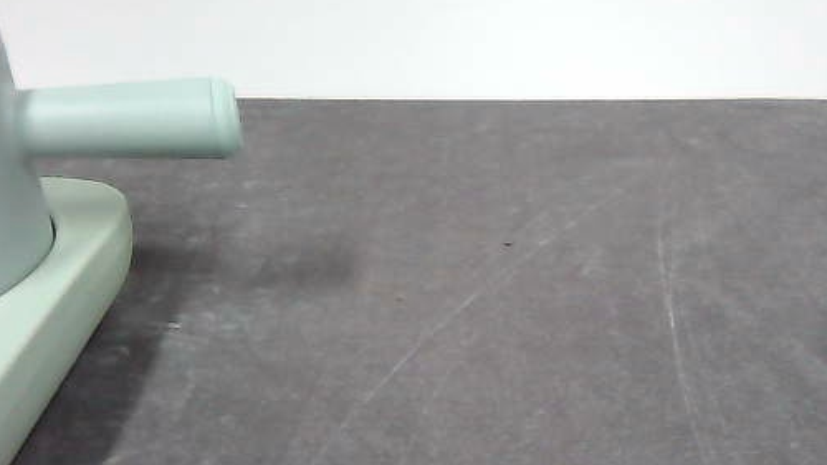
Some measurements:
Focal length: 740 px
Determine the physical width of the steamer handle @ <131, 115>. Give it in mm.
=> Around 28 millimetres across.
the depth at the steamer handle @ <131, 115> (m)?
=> 0.288 metres from the camera.
